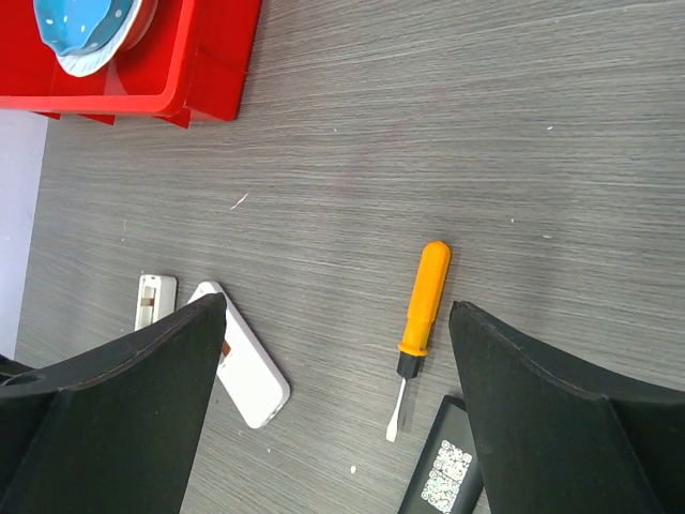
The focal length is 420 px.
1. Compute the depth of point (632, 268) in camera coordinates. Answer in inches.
8.6
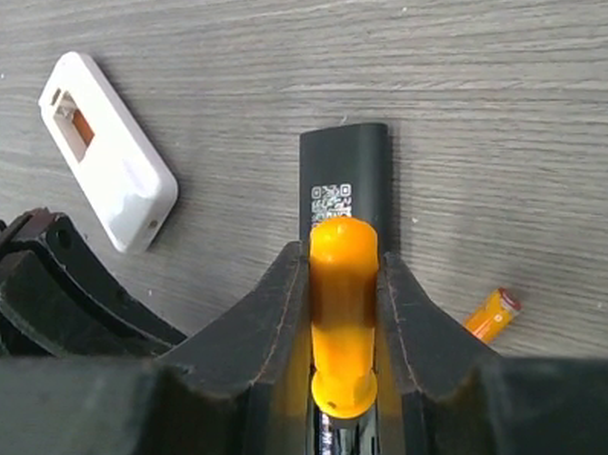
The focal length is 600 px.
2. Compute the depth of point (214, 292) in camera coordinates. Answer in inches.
11.3
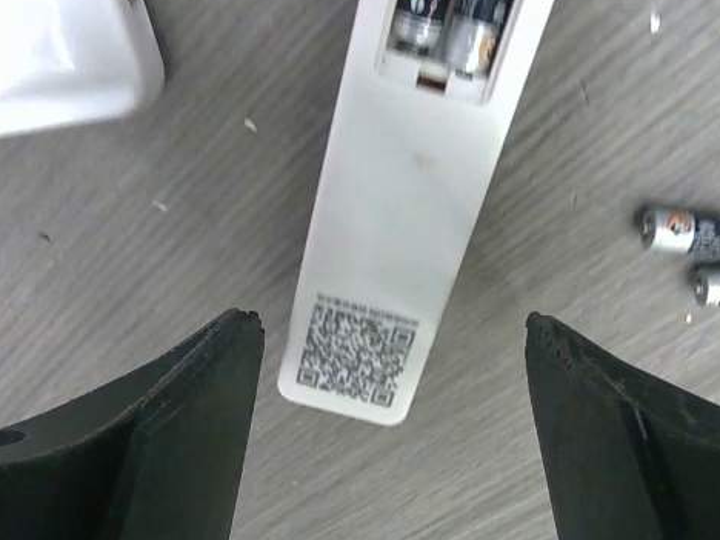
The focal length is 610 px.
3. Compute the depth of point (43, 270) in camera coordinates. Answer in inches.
7.0
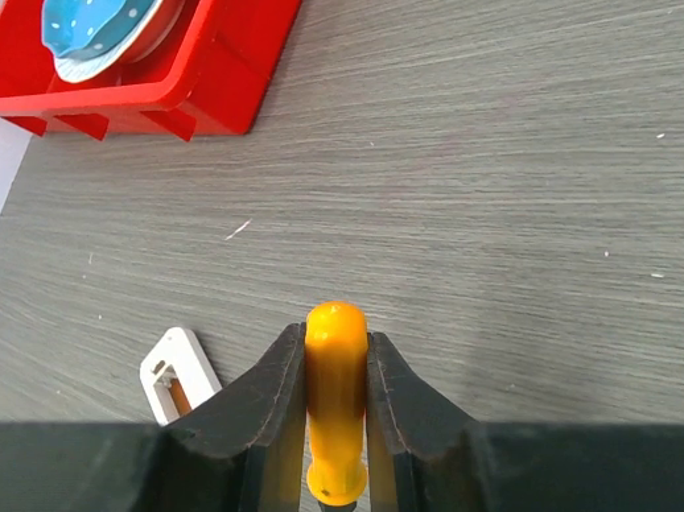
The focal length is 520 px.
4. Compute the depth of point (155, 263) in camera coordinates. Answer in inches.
16.1
